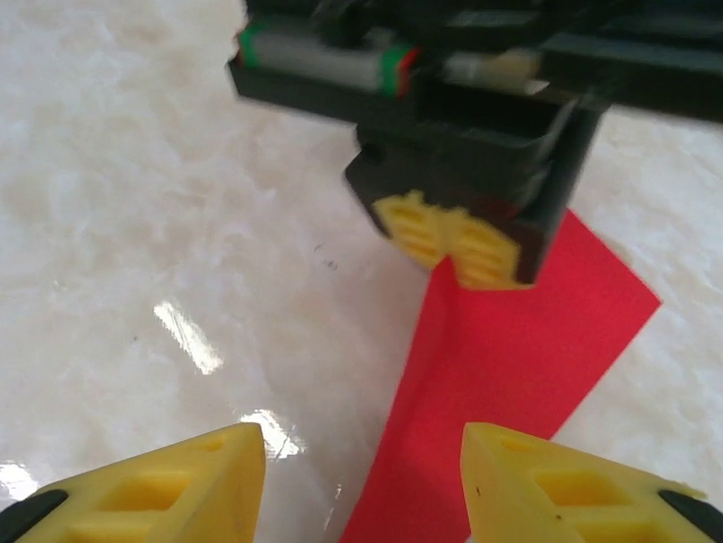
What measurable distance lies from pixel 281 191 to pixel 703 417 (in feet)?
0.683

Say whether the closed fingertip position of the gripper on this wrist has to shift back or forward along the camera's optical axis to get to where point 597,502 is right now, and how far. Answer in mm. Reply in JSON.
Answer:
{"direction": "back", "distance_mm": 25}

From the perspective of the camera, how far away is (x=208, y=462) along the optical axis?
0.238 ft

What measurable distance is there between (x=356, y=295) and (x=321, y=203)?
1.86 inches

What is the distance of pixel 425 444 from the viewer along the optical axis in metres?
0.163

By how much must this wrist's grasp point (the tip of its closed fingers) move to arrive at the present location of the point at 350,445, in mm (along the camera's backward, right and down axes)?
(-67, -5, 26)

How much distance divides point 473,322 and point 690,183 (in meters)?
0.170

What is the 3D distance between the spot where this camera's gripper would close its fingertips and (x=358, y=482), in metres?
0.073

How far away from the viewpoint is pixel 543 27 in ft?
0.204

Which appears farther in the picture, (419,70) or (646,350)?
(646,350)

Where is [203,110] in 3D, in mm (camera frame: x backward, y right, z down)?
(-213, -76, -80)

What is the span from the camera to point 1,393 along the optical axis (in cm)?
14.9

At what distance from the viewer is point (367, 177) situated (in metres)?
0.102

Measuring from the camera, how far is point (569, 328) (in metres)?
0.185

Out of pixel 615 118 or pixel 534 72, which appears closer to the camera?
pixel 534 72

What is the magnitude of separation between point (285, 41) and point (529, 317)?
14.5 cm

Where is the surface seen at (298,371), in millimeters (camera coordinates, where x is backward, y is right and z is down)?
(-169, -24, 36)

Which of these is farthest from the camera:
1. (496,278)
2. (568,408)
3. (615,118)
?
(615,118)

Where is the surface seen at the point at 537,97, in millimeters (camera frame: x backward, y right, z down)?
(-72, 29, -29)

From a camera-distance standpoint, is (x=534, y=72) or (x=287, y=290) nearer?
(x=534, y=72)

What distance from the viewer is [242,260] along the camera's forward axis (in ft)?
0.602

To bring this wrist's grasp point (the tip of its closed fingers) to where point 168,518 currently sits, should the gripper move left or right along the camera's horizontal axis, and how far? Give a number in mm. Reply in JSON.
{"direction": "left", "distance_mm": 26}

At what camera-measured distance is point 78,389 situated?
154 millimetres

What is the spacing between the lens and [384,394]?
17.0 centimetres

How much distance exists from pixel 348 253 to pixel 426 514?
10.4cm

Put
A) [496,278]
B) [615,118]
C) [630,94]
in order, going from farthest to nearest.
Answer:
[615,118] > [496,278] > [630,94]

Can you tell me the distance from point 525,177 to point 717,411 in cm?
18.6
